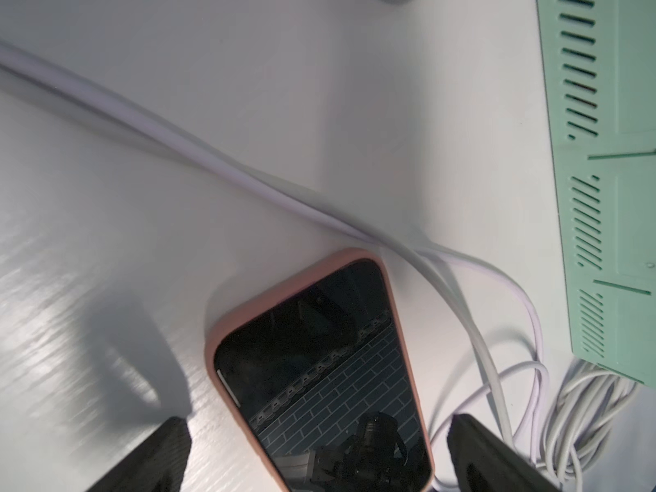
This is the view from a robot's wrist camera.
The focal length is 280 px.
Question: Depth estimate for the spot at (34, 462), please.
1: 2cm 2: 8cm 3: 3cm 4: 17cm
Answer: 2

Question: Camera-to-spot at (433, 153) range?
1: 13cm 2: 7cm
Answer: 1

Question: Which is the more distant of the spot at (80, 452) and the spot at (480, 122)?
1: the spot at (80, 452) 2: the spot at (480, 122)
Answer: 2

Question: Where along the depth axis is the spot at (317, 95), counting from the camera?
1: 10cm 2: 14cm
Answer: 1

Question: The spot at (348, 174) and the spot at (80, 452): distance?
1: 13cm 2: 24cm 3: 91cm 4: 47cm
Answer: 1

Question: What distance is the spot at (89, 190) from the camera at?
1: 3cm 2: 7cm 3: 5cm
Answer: 2

